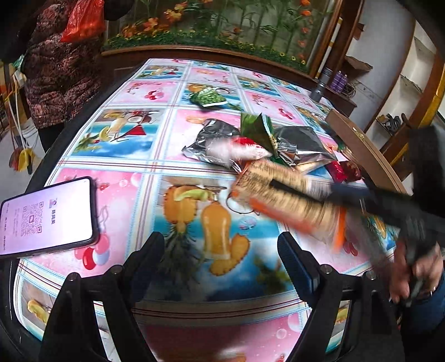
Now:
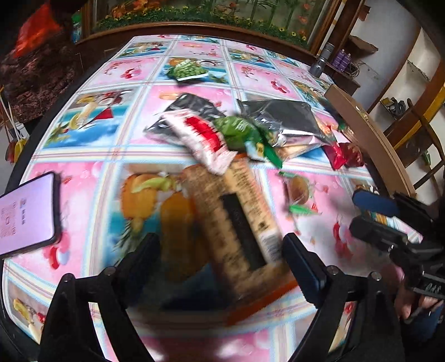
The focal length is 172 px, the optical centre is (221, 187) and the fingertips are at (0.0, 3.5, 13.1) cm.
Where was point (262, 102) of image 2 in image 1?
[277, 129]
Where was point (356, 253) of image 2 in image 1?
[360, 251]
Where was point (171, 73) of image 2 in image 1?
[194, 99]
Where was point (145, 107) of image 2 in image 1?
[174, 128]
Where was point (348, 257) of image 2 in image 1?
[354, 254]
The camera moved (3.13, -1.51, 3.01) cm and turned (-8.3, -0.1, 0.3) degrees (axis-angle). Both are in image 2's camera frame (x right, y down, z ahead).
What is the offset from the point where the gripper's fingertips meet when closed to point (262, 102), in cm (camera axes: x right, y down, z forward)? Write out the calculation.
Same point in image 1: (277, 129)
Lens distortion: too large to triangulate
Estimated depth ≈ 17.4 cm
Right of the camera ≈ 4.7 cm
Down from the camera ≈ -9.7 cm
From the fingertips = (right, down, depth) - fingertips = (4.7, -9.7, 17.4) - (0.0, 3.5, 13.1) = (4.7, -13.2, 4.3) cm
Between the fingers? no
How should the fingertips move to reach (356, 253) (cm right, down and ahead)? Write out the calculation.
Same point in image 1: (360, 251)
Lens distortion: too large to triangulate
Estimated depth ≈ 14.4 cm
Right of the camera ≈ 16.0 cm
Down from the camera ≈ 7.8 cm
From the fingertips = (right, down, depth) - fingertips = (16.0, 7.8, 14.4) - (0.0, 3.5, 13.1) = (16.0, 4.3, 1.3) cm
Between the fingers? no
